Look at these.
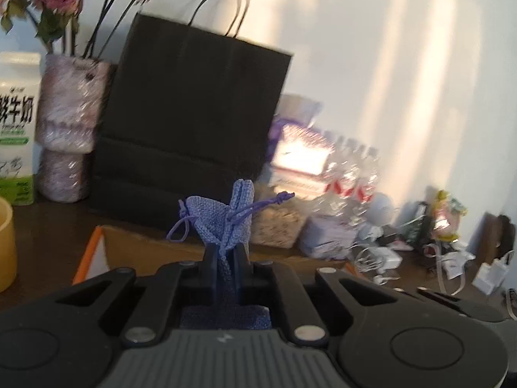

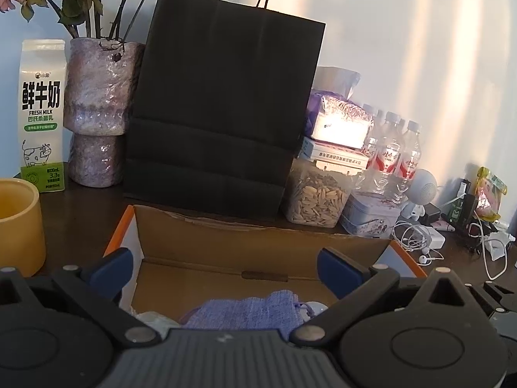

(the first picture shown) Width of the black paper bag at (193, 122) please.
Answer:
Roughly 0.265 m.
